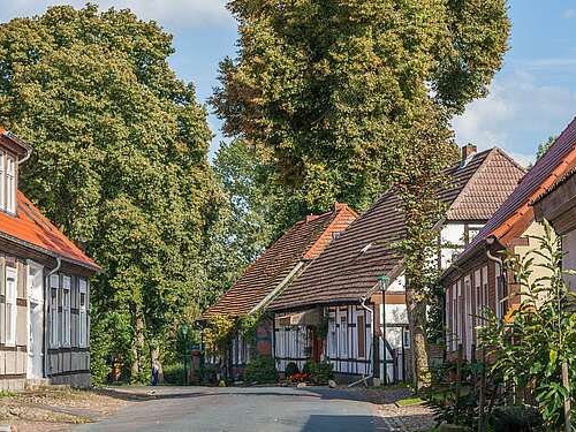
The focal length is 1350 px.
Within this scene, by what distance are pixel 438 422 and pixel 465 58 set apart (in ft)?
112

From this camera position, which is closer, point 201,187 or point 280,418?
point 280,418

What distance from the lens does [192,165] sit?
5711 centimetres

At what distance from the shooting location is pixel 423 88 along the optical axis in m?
47.8

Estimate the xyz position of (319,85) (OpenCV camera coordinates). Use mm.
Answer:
(1074, -4412, 45925)

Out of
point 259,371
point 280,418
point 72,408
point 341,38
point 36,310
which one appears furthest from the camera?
point 259,371

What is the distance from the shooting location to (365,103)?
1799 inches

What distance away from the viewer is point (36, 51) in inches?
2102

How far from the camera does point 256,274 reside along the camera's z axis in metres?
63.3

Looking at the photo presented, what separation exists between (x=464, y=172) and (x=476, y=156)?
3.45ft

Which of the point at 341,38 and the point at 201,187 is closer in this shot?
the point at 341,38

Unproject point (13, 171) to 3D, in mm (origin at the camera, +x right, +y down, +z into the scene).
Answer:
(-6979, -1141, 34314)

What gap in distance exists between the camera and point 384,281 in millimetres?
40324

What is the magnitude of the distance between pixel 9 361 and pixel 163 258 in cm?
2286

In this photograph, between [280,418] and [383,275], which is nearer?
[280,418]

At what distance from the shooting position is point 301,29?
4642 centimetres

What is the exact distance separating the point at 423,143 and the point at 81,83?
2004cm

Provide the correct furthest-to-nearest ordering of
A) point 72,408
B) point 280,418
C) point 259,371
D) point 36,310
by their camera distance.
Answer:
point 259,371, point 36,310, point 72,408, point 280,418

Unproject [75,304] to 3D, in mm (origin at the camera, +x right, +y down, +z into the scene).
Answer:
(-6566, 2741, 41758)

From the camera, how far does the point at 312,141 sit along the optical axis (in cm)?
4595

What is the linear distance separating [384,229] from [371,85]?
15.9 feet

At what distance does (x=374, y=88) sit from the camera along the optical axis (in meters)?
46.0

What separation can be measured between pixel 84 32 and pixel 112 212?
8285mm
